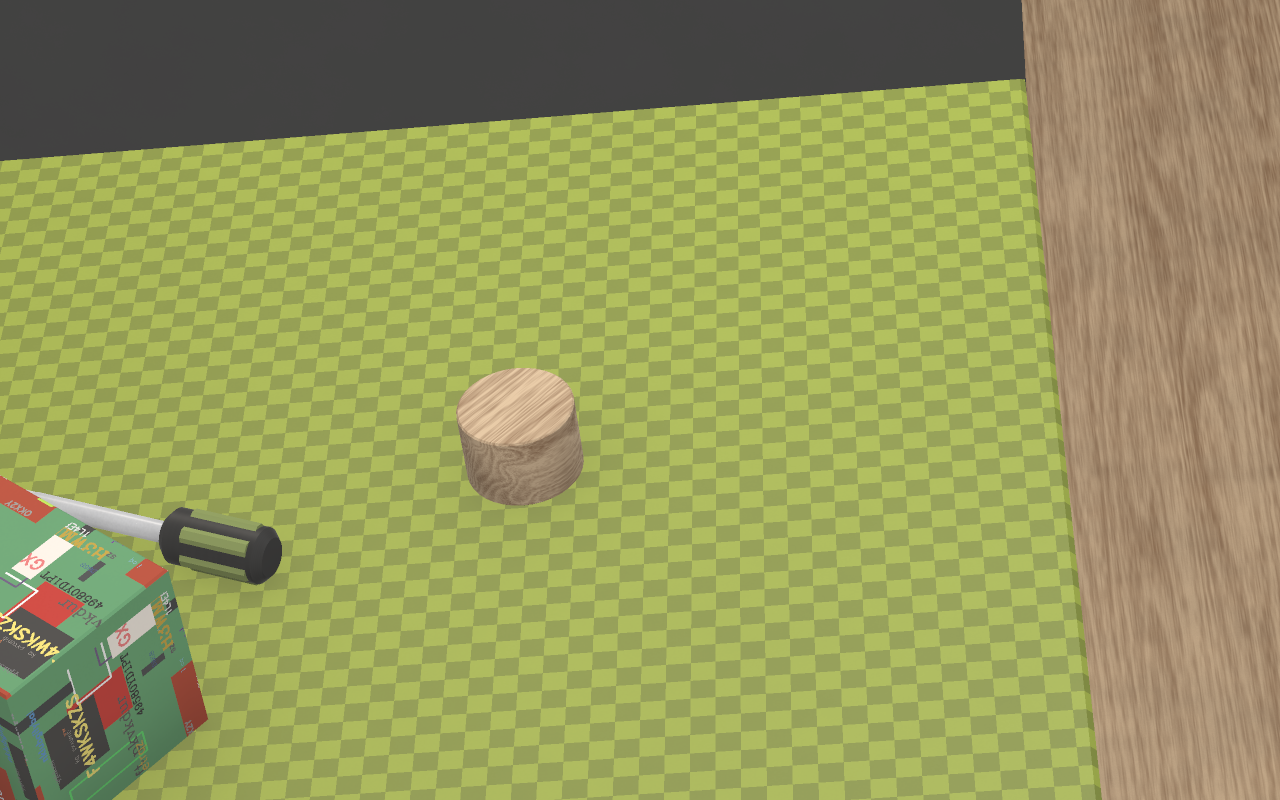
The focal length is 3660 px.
Which one is farther, camera-wise: the cylinder at (520, 436) or pixel (1130, 673)?
Pixel (1130, 673) is deeper.
the camera and pixel (111, 547) less than 2 metres apart?
yes
How far does the camera sit from the screwdriver at (192, 538)? No need to be exact.
The camera is 1.2 metres from the screwdriver at (192, 538).
